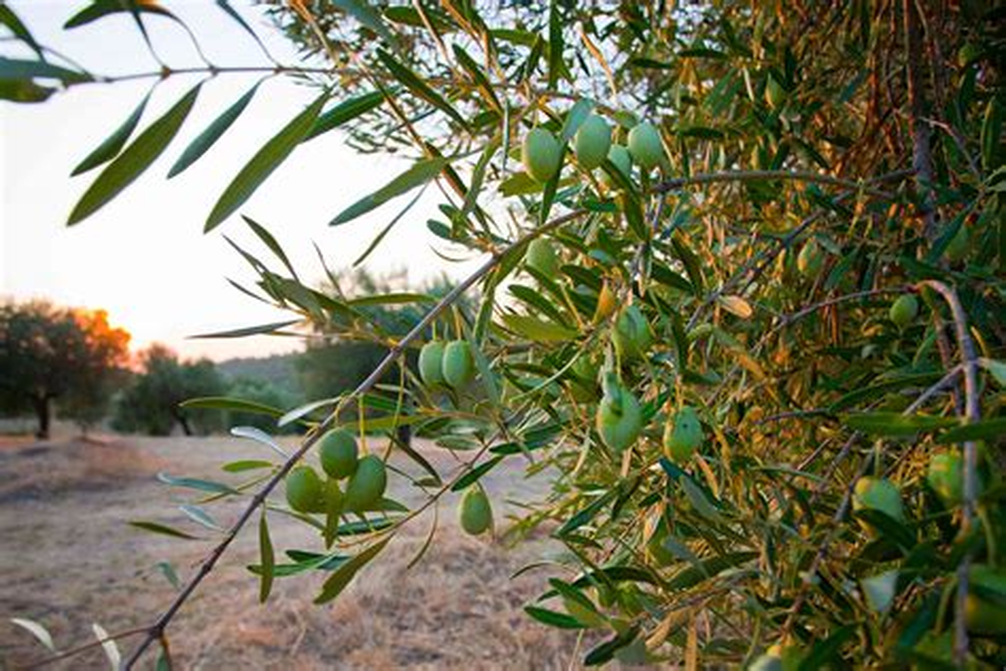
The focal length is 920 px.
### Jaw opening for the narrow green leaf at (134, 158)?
~10 millimeters

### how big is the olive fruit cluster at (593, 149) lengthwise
~50 millimeters

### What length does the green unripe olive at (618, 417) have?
~23 millimeters

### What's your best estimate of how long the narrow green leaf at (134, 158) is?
~64 millimeters

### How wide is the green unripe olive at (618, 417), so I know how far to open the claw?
~15 millimeters

